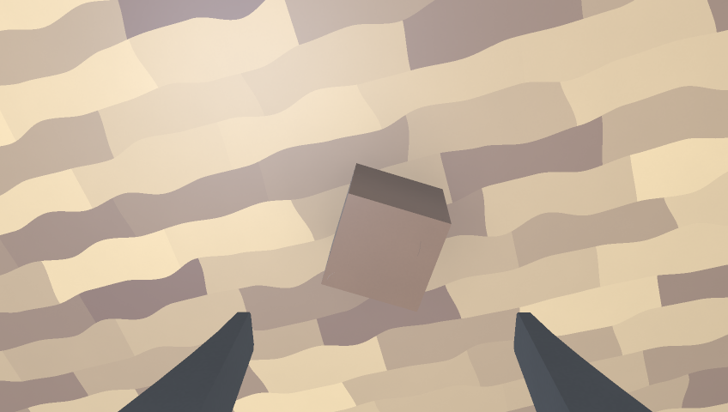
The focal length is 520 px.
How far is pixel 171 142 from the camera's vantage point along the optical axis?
24.6 centimetres

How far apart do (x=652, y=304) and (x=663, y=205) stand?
0.174ft

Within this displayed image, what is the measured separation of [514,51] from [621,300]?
137 millimetres

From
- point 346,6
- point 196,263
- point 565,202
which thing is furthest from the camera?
point 196,263

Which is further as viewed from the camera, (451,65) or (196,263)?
(196,263)

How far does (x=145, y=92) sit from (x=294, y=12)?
0.256 ft

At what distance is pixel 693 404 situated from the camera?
282 millimetres

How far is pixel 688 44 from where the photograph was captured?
218 mm

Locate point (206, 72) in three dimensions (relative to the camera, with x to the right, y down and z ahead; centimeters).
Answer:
(-7.0, -6.0, 23.4)

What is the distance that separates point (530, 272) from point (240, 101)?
6.37 inches

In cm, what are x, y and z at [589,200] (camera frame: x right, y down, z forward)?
(10.5, -0.3, 24.4)

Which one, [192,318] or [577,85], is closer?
[577,85]

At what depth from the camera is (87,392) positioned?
303 millimetres

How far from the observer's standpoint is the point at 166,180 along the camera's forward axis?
25.3 cm

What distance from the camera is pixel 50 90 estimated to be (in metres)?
0.241

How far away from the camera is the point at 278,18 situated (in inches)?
8.81

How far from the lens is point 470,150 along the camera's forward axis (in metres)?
0.239
